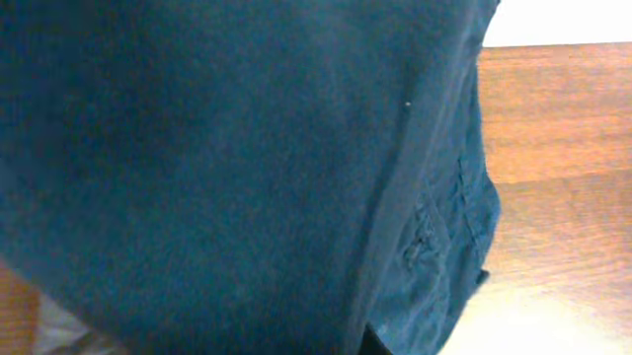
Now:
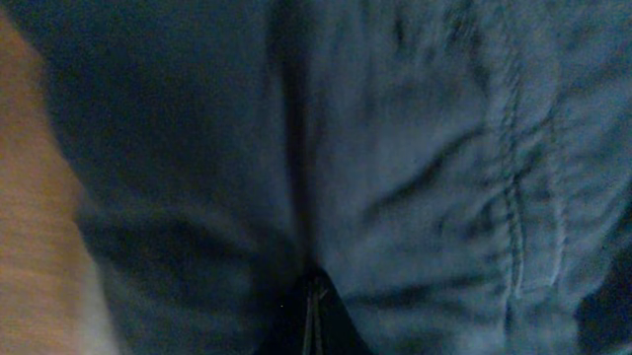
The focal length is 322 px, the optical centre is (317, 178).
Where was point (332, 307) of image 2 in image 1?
on the gripper
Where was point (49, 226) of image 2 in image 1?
[28, 332]
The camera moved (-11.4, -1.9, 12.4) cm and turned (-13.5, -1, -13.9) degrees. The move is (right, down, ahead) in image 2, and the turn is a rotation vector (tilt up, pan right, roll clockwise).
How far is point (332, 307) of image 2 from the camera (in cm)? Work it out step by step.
Same point in image 1: it moves with the camera, so can't triangulate
Estimated depth ~ 7.2 cm
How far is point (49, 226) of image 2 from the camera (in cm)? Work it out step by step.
Same point in image 1: (28, 332)
Lens distortion: small
Corrected for the turn = (28, 332) rotated by (13.5, 1, 13.9) degrees = (36, 180)
Shift in y = 180 - 226 = -46 px
Pixels from centre = 180 - 178 = 2 px
Depth = (focal length * move down - pixels from centre * move ahead) / shift = (322 * (-1.9) - 2 * 12.4) / (-46) = (-611.8 - 24.8) / (-46) = -636.6 / (-46) = 13.8 cm
